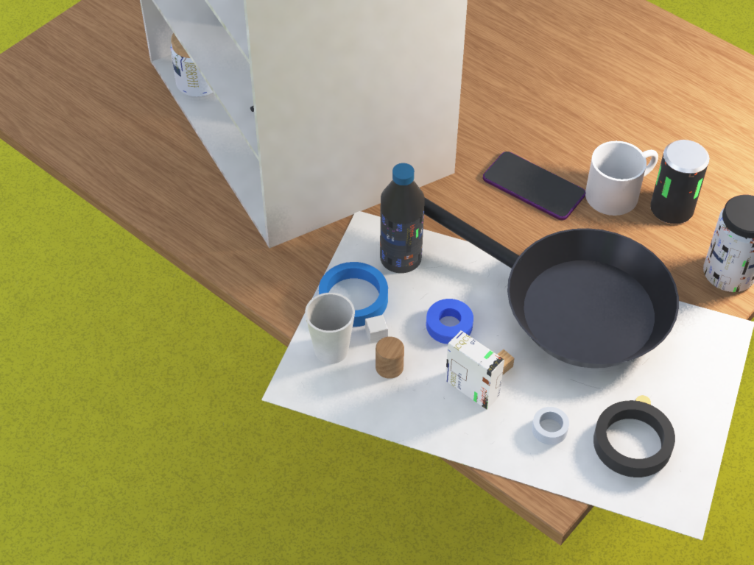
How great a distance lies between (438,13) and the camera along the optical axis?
5.866ft

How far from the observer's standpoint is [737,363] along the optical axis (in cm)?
185.0

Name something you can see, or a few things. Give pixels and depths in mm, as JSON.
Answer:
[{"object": "pan", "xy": [582, 292], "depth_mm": 1921}, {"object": "phone", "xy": [534, 185], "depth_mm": 2043}]

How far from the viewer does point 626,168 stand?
2.04 metres

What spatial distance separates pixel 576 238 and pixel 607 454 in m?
0.36

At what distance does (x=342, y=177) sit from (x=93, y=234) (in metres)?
1.23

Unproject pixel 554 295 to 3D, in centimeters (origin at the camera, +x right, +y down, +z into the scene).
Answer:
(25.6, 1.9, 191.7)

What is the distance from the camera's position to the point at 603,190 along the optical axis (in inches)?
78.08

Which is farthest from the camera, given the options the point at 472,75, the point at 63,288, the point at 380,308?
the point at 63,288

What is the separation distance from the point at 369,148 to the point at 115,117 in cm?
46.9

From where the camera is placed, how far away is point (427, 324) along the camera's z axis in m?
1.87

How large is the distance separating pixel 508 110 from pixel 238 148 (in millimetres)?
441

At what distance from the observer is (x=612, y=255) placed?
1946mm

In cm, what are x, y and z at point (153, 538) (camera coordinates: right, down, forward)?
(-42.9, 49.1, 255.3)

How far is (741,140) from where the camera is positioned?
6.941 ft

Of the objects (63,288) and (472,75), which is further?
(63,288)

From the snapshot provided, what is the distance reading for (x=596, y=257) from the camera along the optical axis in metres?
1.95

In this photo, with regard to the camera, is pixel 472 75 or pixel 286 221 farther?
pixel 472 75
